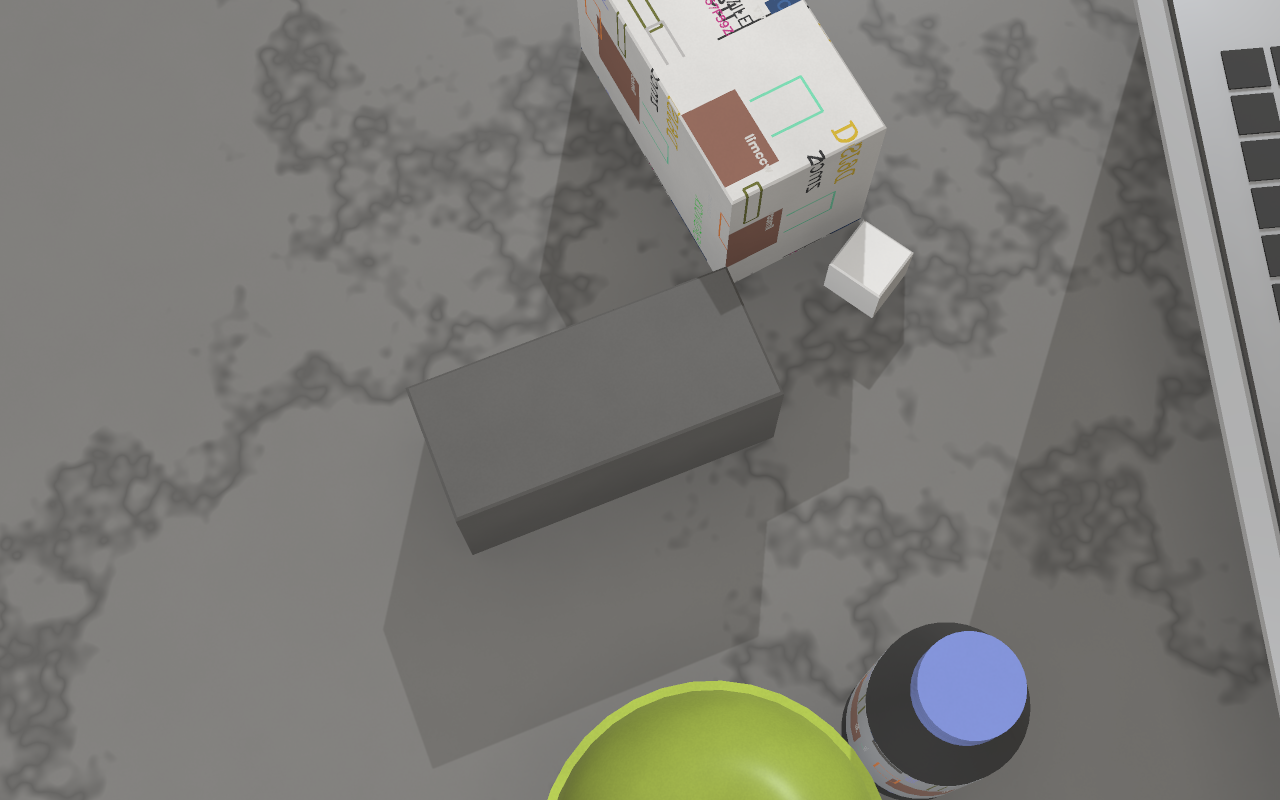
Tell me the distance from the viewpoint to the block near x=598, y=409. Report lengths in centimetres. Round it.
About 54 centimetres.
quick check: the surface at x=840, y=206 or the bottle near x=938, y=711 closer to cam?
The bottle near x=938, y=711.
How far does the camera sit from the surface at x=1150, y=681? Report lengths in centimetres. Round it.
About 56 centimetres.
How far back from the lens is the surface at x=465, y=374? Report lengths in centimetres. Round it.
About 54 centimetres.
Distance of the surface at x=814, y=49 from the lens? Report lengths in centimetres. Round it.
About 55 centimetres.
